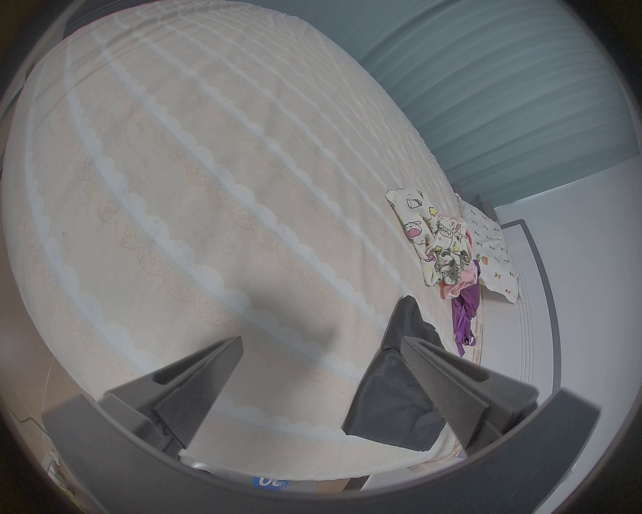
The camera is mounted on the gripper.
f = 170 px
[request] Distance of point (441, 260) from the lens (inches)?
[reply] 13.3 inches
[request] Tell me the distance from the camera to point (424, 327). Give it in inches.
[reply] 9.6 inches
[request] camera to point (180, 237) distance pls
Give it in inches.
[reply] 4.4 inches
[request] Distance of point (345, 297) from the lens (inches)?
[reply] 7.7 inches
